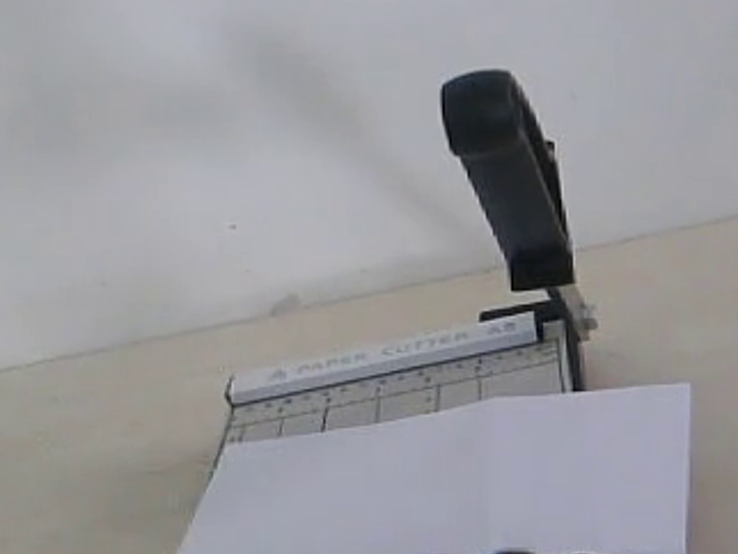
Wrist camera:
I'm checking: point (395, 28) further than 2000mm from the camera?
no
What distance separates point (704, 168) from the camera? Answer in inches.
Seen from the camera, point (704, 168) lies at a depth of 25.6in.
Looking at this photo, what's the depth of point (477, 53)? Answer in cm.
The camera sees point (477, 53) at a depth of 63.0cm.
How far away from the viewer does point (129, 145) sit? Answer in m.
In camera coordinates, point (129, 145) has a depth of 0.686m.
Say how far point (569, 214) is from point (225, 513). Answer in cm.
The segment joining point (569, 214) and point (225, 513) has a length of 29.1cm.
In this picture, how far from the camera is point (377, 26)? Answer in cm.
The distance from the camera to point (377, 26) is 62.9cm.
